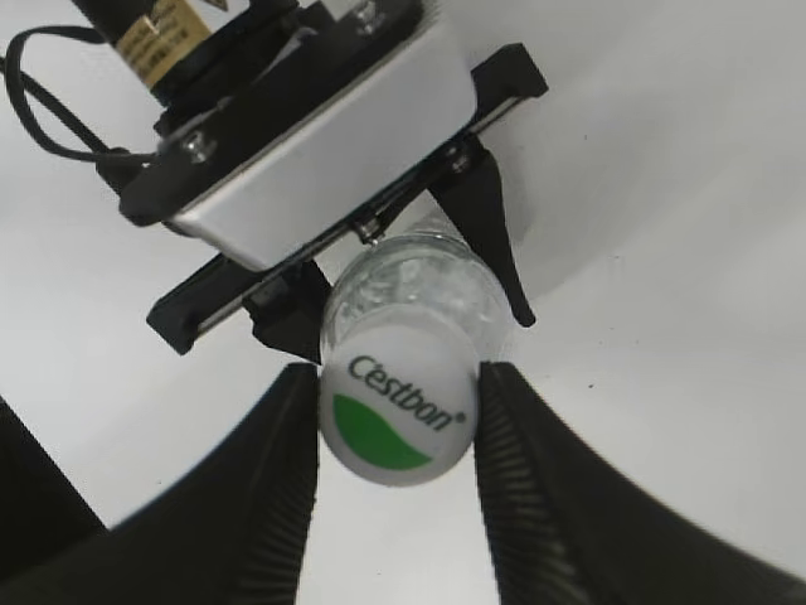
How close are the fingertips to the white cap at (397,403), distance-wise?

approx 1.5 centimeters

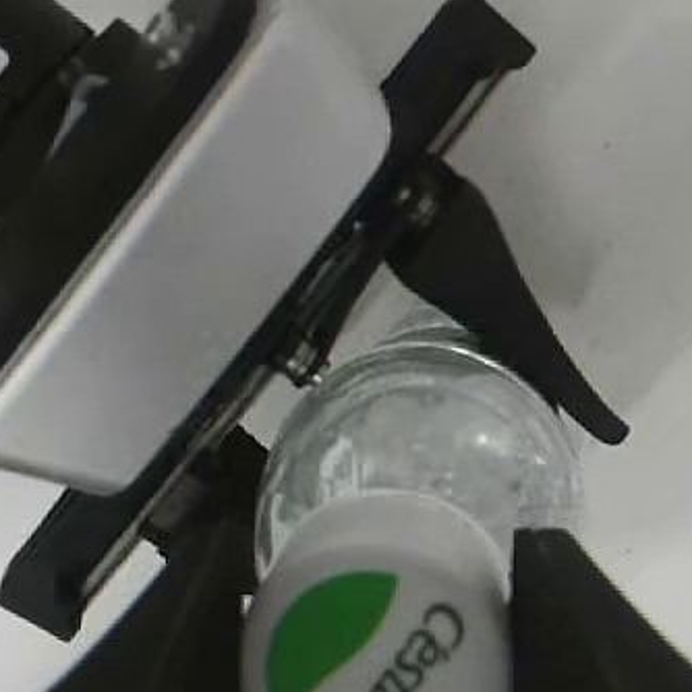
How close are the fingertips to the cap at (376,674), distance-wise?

approx 1.7 centimeters

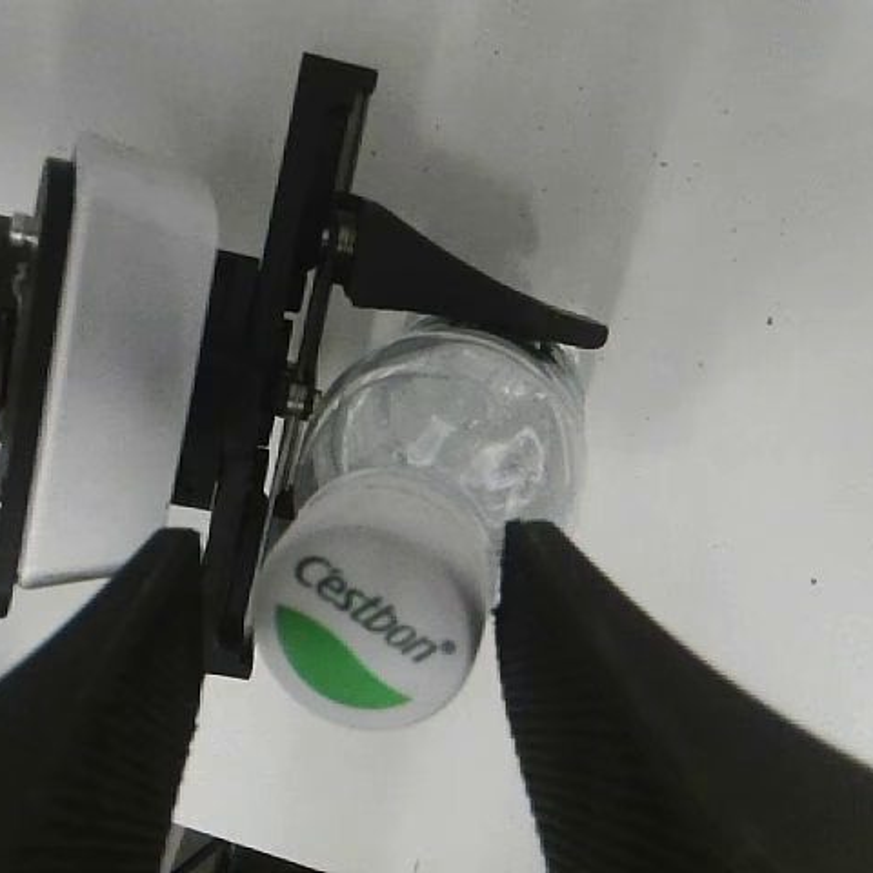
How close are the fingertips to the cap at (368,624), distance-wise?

approx 0.8 centimeters

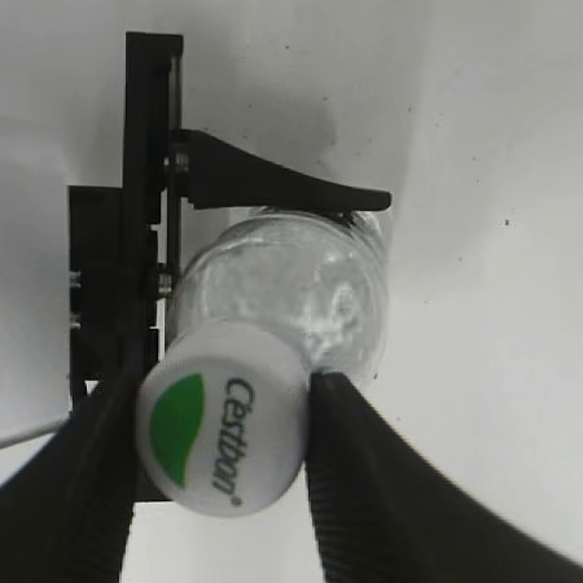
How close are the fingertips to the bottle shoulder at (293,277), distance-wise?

approx 5.8 centimeters

